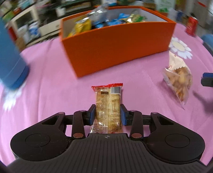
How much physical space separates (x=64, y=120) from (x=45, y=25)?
4.928 ft

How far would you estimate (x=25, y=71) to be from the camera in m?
0.234

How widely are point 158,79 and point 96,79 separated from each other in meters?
0.140

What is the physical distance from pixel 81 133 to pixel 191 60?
14.61 inches

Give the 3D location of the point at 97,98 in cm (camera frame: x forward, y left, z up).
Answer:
(15.5, 1.8, -2.3)

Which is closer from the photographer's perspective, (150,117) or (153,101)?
(150,117)

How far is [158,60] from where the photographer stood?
0.794ft

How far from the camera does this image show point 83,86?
20.8cm

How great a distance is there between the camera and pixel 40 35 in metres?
1.087

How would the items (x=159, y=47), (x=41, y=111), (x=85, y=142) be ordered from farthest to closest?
(x=159, y=47) → (x=41, y=111) → (x=85, y=142)

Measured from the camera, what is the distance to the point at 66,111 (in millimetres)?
176

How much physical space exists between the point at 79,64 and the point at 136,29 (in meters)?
0.133

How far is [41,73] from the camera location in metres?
0.244

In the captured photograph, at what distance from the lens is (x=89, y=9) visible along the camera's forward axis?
108.0 cm

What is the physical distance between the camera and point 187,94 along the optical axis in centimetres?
15.5

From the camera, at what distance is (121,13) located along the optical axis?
276 mm

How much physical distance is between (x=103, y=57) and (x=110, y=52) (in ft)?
0.059

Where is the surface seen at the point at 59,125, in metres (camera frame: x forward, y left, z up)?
(0.069, 0.041, -0.034)

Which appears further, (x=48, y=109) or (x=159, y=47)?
(x=159, y=47)

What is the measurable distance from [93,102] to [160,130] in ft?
0.464

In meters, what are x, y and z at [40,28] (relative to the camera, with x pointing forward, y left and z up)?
(1.006, 0.968, 0.776)

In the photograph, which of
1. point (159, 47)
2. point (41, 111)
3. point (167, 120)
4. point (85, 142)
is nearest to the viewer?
point (85, 142)
